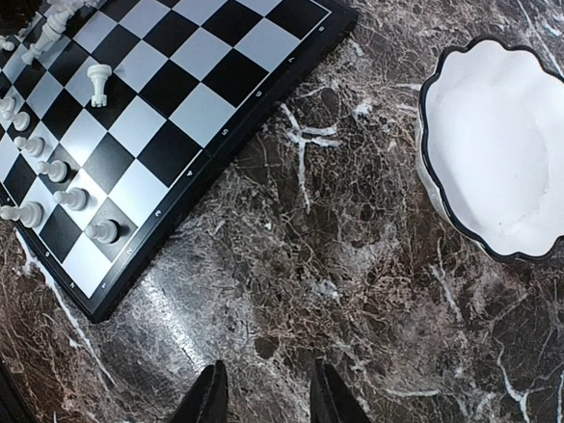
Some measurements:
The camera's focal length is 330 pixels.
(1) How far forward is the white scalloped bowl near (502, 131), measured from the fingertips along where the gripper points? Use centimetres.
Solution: 13.2
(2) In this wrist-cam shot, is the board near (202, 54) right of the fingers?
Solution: no
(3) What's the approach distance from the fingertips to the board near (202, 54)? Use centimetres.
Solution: 16.4
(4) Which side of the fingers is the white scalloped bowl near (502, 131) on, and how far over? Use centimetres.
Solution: right by 16.4
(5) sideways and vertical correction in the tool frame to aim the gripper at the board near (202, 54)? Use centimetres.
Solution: left by 4.4; up by 9.5
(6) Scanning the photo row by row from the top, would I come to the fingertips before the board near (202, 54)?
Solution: no
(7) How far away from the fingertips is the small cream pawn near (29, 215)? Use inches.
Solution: 8.1
